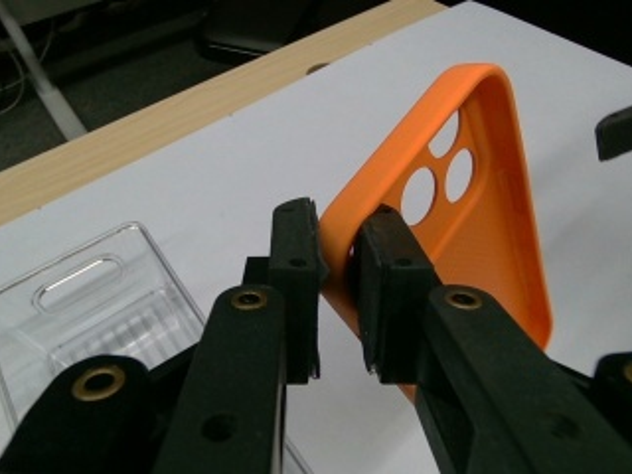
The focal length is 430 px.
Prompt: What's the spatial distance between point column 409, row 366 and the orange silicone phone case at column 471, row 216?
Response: 62 millimetres

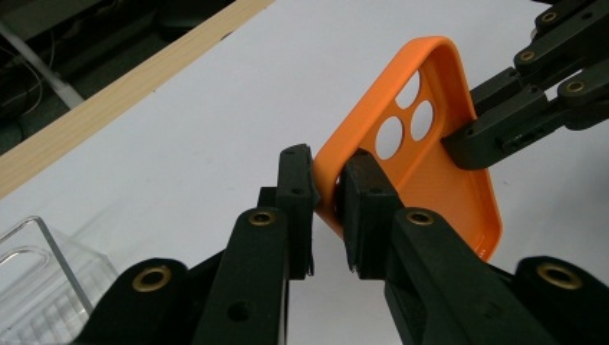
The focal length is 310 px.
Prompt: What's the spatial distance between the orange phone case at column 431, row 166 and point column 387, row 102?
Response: 47 millimetres

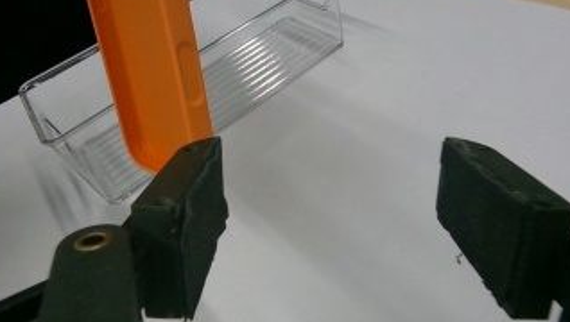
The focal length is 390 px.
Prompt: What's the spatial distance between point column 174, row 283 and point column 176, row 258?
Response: 5 millimetres

